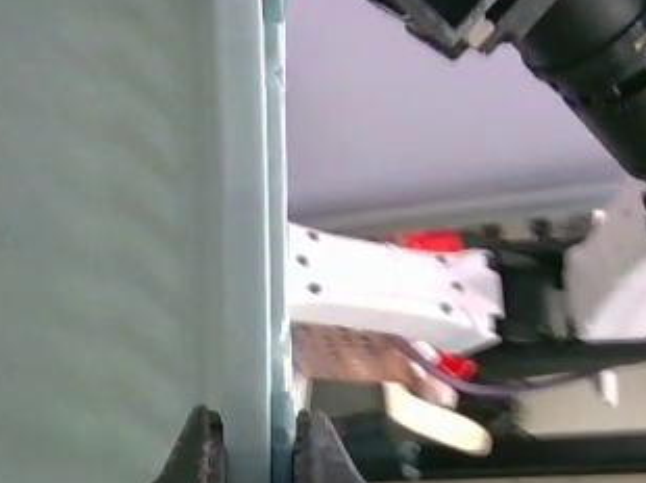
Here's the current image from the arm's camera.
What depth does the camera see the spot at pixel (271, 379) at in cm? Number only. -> 12.3
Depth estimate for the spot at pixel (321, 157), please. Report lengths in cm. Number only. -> 81.8
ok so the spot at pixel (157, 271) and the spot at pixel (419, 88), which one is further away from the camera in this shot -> spot at pixel (419, 88)
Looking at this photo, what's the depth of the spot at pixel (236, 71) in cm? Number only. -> 12.5
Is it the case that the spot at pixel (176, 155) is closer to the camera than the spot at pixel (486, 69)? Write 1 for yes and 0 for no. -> 1
